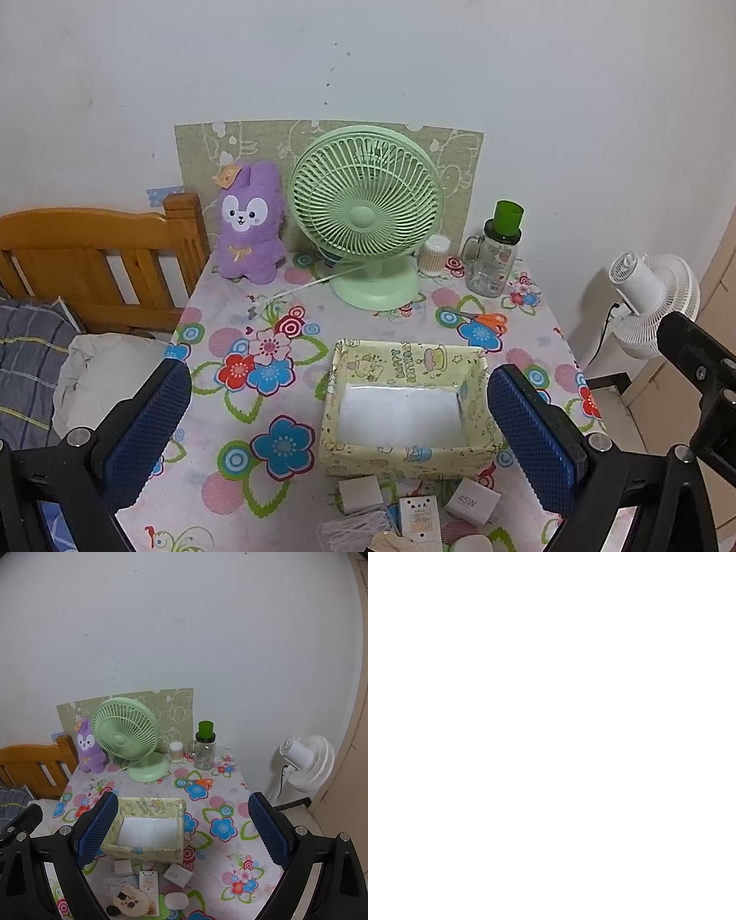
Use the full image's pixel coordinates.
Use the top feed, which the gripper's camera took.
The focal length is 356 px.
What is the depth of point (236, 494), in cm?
35.4
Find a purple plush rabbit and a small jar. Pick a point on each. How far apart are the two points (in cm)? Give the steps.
Purple plush rabbit: at (249, 225), depth ≈ 62.7 cm
Small jar: at (434, 254), depth ≈ 67.8 cm
Difference in the image plane ≈ 35.1 cm
Depth difference = 67.8 - 62.7 = 5.1 cm
Distance = sqrt(difference in the image plane^2 + depth difference^2) = sqrt(35.1^2 + 5.1^2) = 35.5 cm
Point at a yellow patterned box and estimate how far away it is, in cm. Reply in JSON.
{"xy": [405, 410], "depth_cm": 45.3}
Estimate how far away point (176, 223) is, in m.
0.678
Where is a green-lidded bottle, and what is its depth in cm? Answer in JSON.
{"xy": [495, 249], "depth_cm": 59.8}
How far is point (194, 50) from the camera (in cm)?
51.6
